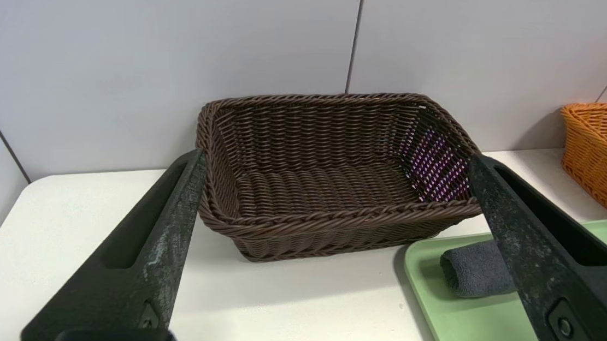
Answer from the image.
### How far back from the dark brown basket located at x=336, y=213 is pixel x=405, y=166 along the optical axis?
181mm.

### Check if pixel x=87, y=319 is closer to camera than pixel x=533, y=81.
Yes.

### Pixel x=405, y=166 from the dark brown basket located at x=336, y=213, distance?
216mm.

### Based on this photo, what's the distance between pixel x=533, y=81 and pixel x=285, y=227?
424mm.

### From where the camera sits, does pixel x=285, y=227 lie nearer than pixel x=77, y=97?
Yes.

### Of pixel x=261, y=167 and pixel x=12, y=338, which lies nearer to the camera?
Pixel x=12, y=338.

